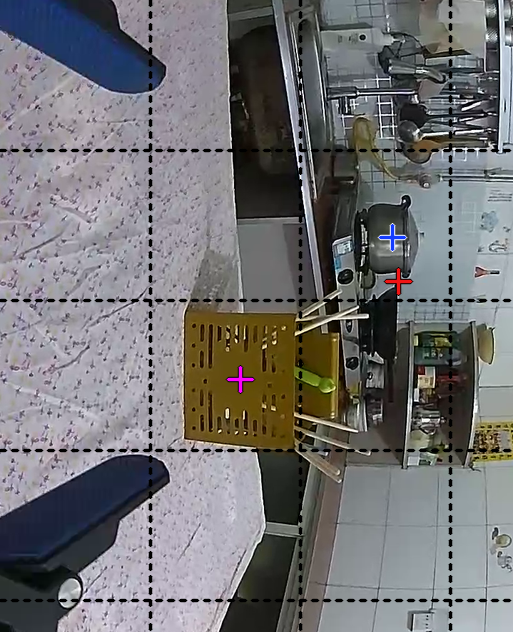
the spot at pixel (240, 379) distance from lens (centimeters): 48.0
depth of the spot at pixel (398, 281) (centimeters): 196.0
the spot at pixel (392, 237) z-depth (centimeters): 137.1
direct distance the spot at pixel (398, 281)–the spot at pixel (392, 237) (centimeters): 63.3
